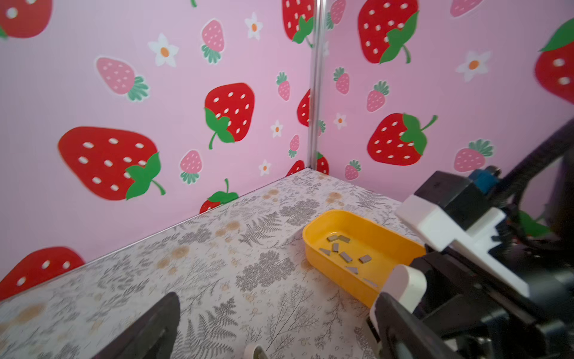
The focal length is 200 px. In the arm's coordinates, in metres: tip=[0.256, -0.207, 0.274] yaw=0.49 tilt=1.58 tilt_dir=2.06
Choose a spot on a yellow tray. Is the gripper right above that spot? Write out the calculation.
Yellow tray: at (335, 272)
Where the gripper would land: below the image
Error right in the image ≈ 0.103 m
Error up in the image ≈ 0.216 m
Image right, in the arm's axes = (cos(yaw), sin(yaw)) = (cos(0.49), sin(0.49)) = (0.882, 0.471)
Image up, in the arm's axes = (-sin(yaw), cos(yaw)) = (-0.471, 0.882)
Move = error right × image right + error up × image up = 0.103 × (0.882, 0.471) + 0.216 × (-0.471, 0.882) = (-0.011, 0.239) m
Target = tip + move = (0.256, -0.207) + (-0.011, 0.239) = (0.245, 0.032) m
Distance to move = √((-0.011)² + 0.239²) = 0.239 m
Lined up (within 0.02 m)? 0.239 ≥ 0.02, so no
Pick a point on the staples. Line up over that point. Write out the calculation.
Staples: at (344, 256)
Where the gripper would land: below the image
Error right in the image ≈ 0.143 m
Error up in the image ≈ 0.283 m
Image right, in the arm's axes = (cos(yaw), sin(yaw)) = (cos(0.49), sin(0.49)) = (0.882, 0.471)
Image up, in the arm's axes = (-sin(yaw), cos(yaw)) = (-0.471, 0.882)
Move = error right × image right + error up × image up = 0.143 × (0.882, 0.471) + 0.283 × (-0.471, 0.882) = (-0.007, 0.317) m
Target = tip + move = (0.256, -0.207) + (-0.007, 0.317) = (0.249, 0.110) m
Distance to move = √((-0.007)² + 0.317²) = 0.317 m
Already lined up (within 0.02 m)? 0.317 ≥ 0.02, so no
